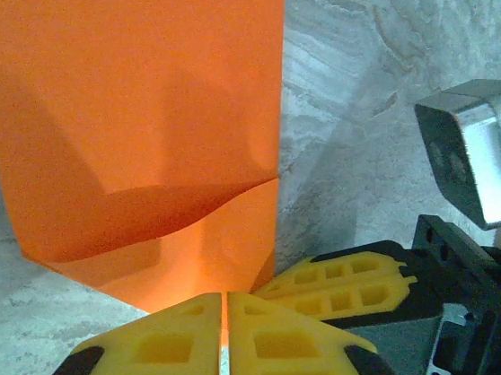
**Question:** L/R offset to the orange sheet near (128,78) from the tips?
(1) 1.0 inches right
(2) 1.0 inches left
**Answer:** 2

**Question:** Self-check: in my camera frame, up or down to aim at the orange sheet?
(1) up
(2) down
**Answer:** 1

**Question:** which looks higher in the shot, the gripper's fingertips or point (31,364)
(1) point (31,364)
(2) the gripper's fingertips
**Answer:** 2

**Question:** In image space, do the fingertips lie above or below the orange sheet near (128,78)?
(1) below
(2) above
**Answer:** 1

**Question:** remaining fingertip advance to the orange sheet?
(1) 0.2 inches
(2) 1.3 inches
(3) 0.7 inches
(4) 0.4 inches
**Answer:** 2

